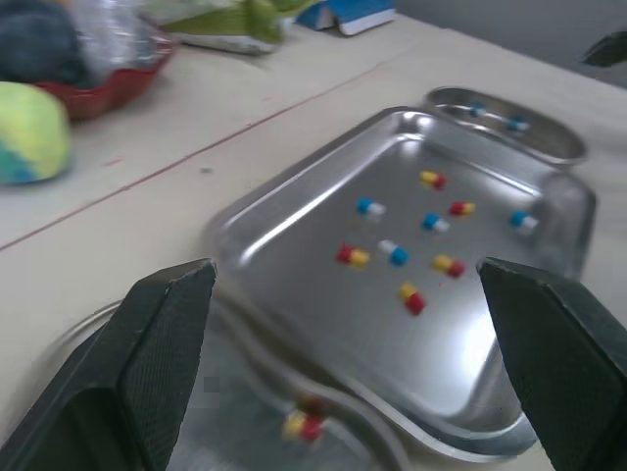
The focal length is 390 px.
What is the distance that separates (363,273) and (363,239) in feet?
0.108

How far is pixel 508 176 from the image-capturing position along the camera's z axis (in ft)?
1.228

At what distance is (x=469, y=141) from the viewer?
38.8 cm

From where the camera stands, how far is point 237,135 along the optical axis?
0.360 metres

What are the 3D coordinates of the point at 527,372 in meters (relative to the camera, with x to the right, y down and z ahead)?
(0.043, 0.027, 0.078)

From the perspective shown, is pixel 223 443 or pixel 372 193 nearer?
pixel 223 443

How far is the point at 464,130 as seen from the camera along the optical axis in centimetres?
39.1

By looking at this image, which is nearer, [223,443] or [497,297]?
[497,297]

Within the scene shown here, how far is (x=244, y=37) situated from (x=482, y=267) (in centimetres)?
45.9

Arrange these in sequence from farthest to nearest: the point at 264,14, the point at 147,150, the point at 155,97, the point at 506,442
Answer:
the point at 264,14 > the point at 155,97 > the point at 147,150 > the point at 506,442

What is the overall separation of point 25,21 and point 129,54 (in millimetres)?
75

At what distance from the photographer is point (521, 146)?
376 mm

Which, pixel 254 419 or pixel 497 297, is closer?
pixel 497 297

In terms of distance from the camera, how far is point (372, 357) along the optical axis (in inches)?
8.49

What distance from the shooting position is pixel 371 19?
0.640 meters

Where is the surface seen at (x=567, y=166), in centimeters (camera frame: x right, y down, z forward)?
(25.4, -7.2, 38.6)

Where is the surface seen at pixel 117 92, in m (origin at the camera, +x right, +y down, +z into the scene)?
(-0.173, -0.126, 0.331)

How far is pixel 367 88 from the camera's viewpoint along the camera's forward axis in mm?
479

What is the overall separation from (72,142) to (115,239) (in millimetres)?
127

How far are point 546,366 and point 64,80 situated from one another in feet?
1.248

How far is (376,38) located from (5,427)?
0.665m

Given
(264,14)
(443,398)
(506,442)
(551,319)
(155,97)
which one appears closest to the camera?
(551,319)

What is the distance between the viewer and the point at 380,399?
0.178 metres
